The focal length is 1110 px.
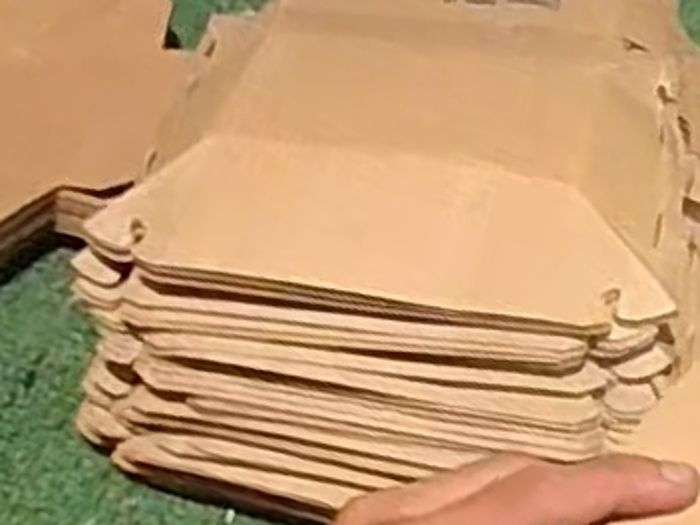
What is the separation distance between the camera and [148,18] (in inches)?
21.46

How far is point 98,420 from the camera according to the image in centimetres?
40.8

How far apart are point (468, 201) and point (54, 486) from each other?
18.5cm

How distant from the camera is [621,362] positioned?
34.4 centimetres

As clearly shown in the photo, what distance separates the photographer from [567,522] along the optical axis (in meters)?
0.29

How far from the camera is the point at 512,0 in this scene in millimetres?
469

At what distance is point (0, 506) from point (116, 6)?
0.26 meters

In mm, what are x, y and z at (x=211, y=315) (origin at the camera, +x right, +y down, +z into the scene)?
(-45, 17, 367)

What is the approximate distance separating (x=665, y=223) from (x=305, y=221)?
0.406 ft

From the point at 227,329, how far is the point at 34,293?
146 mm

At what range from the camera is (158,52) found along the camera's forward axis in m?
0.53

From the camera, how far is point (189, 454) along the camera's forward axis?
1.257 ft

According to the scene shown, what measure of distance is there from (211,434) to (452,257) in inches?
4.02

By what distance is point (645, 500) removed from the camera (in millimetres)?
284

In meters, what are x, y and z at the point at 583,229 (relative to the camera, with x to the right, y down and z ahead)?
(0.074, -0.010, 0.346)

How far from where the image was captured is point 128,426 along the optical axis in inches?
15.55

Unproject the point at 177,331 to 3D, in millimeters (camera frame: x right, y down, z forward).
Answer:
(-56, 22, 371)
